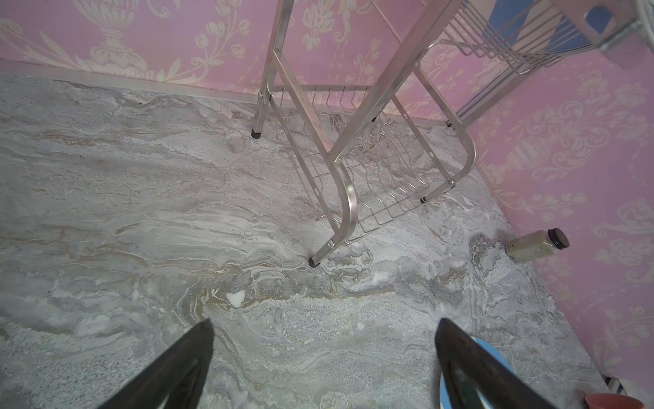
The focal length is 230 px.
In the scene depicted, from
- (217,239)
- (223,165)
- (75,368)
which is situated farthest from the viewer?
(223,165)

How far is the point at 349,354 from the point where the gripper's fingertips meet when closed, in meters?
0.260

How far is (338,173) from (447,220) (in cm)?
40.4

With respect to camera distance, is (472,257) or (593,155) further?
(593,155)

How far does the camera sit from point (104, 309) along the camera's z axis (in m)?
0.228

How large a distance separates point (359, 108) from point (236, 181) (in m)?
0.230

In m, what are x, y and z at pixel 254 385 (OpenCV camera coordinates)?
(-0.077, 0.190, 0.251)

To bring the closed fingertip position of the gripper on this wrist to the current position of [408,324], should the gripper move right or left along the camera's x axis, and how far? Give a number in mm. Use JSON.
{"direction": "right", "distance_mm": 136}

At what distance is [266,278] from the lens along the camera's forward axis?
0.306 metres

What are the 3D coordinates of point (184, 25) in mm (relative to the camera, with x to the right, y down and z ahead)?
(-204, -237, 333)

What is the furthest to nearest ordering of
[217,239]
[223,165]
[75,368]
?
[223,165]
[217,239]
[75,368]

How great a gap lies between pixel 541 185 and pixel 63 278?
3.106 ft

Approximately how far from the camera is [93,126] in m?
0.298

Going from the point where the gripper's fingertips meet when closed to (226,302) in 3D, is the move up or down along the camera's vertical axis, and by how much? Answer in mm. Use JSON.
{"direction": "down", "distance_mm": 63}

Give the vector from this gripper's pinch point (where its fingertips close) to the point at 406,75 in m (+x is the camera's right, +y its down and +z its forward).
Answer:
(0.060, -0.135, 0.071)

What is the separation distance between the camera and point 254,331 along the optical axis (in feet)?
0.900

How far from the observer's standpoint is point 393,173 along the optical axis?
1.714 ft

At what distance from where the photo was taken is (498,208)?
0.656 meters

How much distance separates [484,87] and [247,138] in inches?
28.38

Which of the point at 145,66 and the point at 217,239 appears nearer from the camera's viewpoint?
the point at 217,239

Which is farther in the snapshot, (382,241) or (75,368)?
(382,241)

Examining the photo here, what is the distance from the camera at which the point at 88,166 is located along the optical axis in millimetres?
275

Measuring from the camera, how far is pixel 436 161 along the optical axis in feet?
1.537

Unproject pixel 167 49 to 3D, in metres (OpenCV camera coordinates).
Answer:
(-0.241, -0.217, 0.352)

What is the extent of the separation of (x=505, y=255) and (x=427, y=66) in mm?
471

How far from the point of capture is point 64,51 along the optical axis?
0.316 metres

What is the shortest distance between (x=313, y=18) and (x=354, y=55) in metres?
0.114
